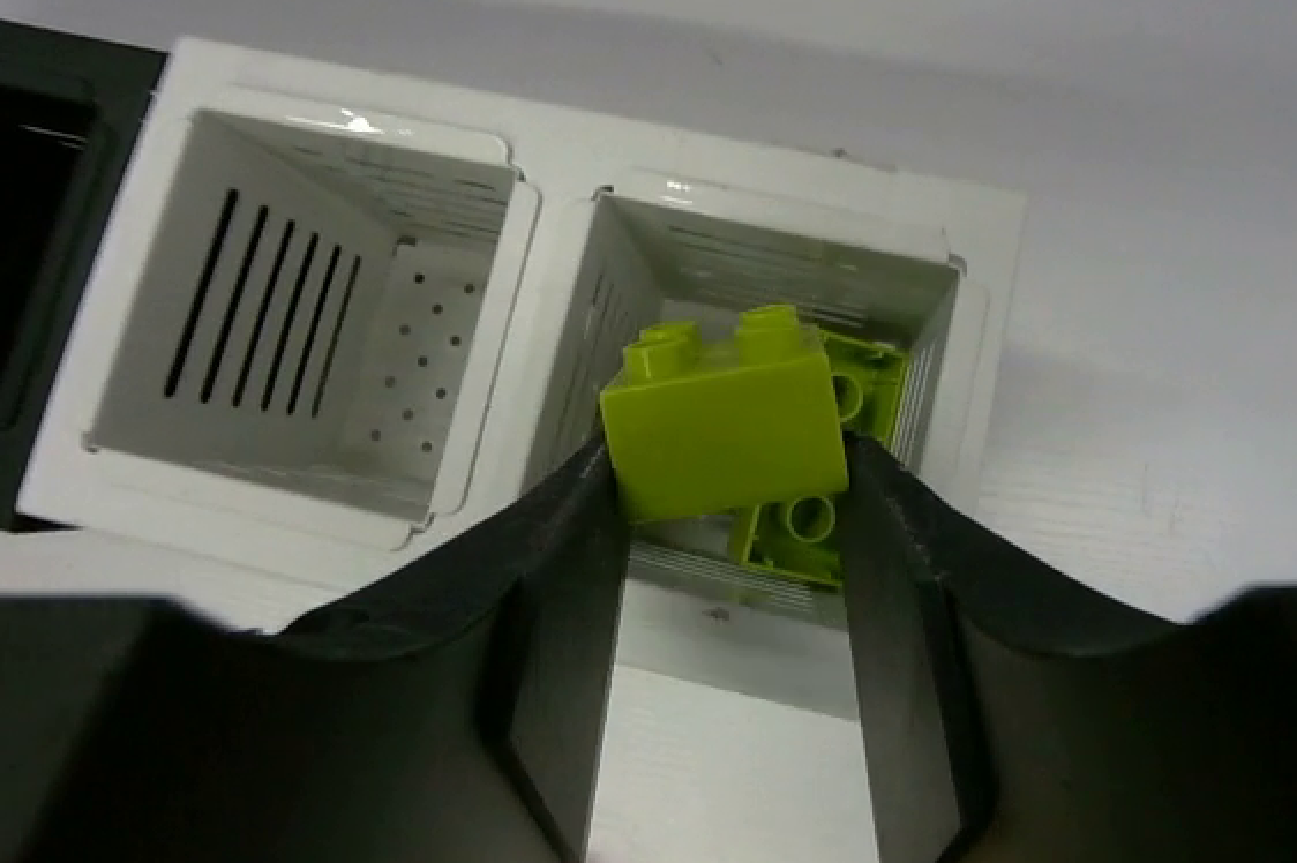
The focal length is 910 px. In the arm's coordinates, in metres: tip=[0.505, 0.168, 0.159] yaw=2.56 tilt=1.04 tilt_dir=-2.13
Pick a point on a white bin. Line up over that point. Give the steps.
White bin: at (285, 351)
Where the gripper would land: (730, 453)
Gap right in the image ≈ -0.128 m
Gap up in the image ≈ 0.032 m
Image right, in the arm's axes = (cos(yaw), sin(yaw)) = (cos(2.56), sin(2.56)) = (-0.836, 0.549)
Image up, in the arm's axes = (-sin(yaw), cos(yaw)) = (-0.549, -0.836)
Move = gap right * image right + gap up * image up = -0.128 * (-0.836, 0.549) + 0.032 * (-0.549, -0.836) = (0.089, -0.097) m
Target = tip + move = (0.505, 0.168) + (0.089, -0.097) = (0.594, 0.071) m
Distance to move = sqrt(0.089^2 + (-0.097)^2) = 0.132 m
Lined up already (within 0.02 m)? 0.132 >= 0.02, so no
